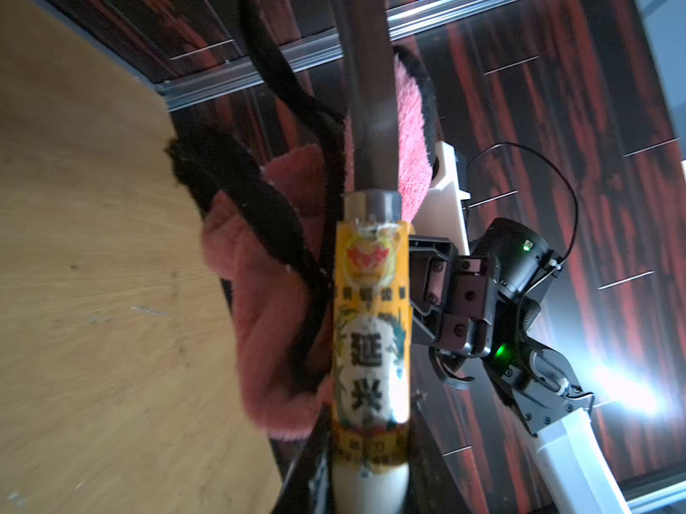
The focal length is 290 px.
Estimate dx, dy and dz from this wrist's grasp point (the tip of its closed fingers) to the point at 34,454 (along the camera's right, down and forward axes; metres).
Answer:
(-0.232, 0.084, 0.134)

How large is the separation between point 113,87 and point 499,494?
3.141ft

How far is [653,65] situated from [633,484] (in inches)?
32.20

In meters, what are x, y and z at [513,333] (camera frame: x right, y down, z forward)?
(0.155, 0.065, 0.249)

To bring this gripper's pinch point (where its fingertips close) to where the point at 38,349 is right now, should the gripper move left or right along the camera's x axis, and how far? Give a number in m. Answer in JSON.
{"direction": "left", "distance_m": 0.251}

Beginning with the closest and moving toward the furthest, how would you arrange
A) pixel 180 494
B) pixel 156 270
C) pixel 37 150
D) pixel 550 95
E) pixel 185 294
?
pixel 37 150
pixel 180 494
pixel 156 270
pixel 185 294
pixel 550 95

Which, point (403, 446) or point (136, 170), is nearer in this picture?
point (403, 446)

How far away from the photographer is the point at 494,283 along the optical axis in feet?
0.587

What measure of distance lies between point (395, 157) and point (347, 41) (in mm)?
26

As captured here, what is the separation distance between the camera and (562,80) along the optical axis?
1.784ft

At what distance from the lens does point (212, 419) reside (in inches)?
16.57

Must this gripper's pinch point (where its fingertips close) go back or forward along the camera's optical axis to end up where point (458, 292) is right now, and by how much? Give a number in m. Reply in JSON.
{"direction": "forward", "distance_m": 0.087}

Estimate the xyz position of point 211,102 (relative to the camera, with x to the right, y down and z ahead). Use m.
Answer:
(-0.250, -0.279, 0.581)

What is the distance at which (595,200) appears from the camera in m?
0.544

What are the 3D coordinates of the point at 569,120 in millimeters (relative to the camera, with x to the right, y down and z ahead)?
(453, -257, 544)

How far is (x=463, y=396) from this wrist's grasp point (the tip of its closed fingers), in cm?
58.1

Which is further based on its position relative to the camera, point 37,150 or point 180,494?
point 180,494

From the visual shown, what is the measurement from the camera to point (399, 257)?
0.066 metres

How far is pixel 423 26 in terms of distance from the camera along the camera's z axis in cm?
55.2

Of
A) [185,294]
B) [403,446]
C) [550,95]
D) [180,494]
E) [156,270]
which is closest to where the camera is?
[403,446]

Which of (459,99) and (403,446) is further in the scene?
(459,99)

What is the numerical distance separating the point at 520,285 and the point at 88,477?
0.399 meters

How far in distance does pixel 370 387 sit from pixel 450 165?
186 mm

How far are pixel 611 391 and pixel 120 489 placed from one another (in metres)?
0.816

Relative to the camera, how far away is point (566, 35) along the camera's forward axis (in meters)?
0.542

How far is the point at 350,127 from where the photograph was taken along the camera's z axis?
71 millimetres

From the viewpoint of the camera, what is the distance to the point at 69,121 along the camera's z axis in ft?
1.123
